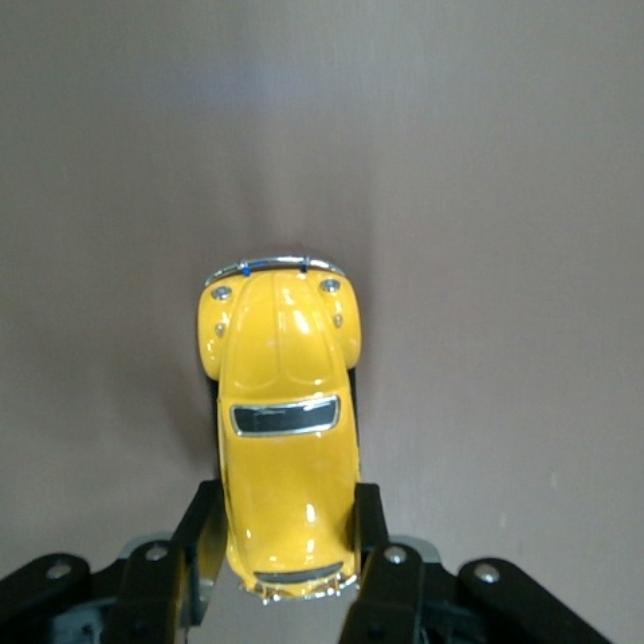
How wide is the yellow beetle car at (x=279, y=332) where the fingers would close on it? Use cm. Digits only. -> 3.6
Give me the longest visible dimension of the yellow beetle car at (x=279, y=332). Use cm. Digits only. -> 9.5
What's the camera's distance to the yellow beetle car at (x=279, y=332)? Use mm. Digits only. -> 136
